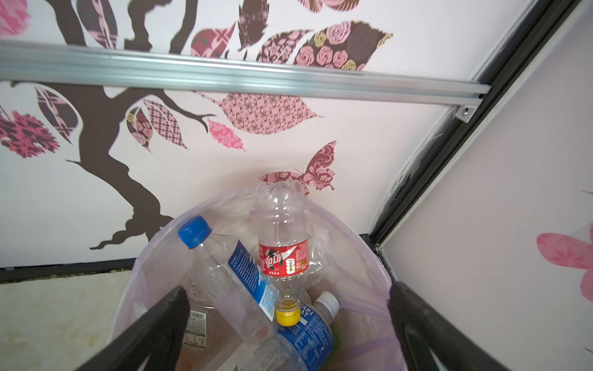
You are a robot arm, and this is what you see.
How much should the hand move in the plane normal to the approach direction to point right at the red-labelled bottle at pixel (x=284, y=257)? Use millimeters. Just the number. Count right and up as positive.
(-7, -91)
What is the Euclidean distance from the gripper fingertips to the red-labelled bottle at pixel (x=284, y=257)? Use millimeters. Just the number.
142
